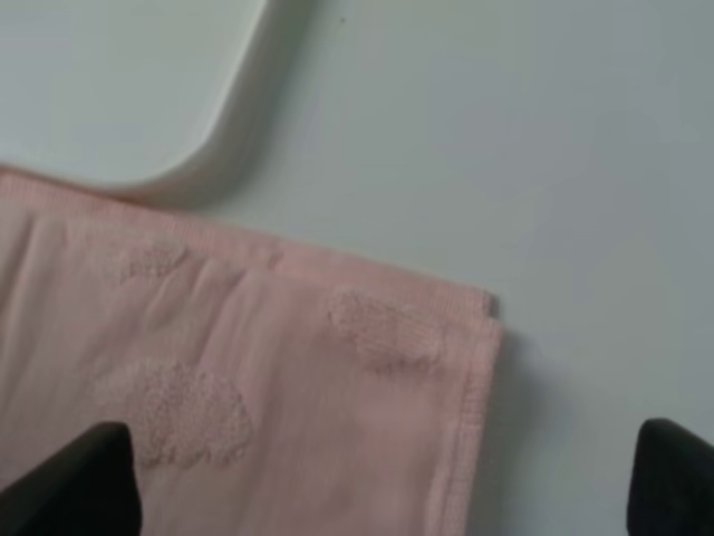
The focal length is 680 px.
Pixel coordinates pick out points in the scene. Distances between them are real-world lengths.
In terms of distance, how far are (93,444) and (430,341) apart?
0.397 feet

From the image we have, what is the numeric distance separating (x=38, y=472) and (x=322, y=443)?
0.111 m

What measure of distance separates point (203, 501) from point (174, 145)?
0.400 ft

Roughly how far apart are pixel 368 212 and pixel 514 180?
0.054 metres

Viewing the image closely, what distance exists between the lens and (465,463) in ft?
0.664

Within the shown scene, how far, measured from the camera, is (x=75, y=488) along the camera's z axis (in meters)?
0.099

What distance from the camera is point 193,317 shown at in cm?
21.2

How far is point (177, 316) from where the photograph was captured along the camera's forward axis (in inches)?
8.35

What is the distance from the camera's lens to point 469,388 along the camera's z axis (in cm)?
20.5

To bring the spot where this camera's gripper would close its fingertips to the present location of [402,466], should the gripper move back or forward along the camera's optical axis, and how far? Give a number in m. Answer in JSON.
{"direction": "forward", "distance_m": 0.080}

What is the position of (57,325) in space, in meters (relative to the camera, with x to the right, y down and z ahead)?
(-0.092, 0.017, 0.209)

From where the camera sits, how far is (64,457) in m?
0.103

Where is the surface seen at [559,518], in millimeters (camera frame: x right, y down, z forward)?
(58, 72, 200)

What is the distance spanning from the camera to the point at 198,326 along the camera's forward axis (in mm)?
212

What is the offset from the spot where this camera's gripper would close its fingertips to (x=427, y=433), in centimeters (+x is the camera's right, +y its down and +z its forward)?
(1.8, 1.9, 8.3)

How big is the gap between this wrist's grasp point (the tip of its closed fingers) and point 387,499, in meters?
0.085

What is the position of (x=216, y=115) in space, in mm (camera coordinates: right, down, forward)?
(-51, -55, 245)

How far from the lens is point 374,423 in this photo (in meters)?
0.204

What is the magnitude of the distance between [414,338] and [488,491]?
0.049m

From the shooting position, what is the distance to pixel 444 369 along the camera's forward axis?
0.208 m

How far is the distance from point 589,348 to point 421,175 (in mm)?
81

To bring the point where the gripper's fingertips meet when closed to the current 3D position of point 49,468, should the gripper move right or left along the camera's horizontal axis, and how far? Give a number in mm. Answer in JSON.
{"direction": "left", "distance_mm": 48}
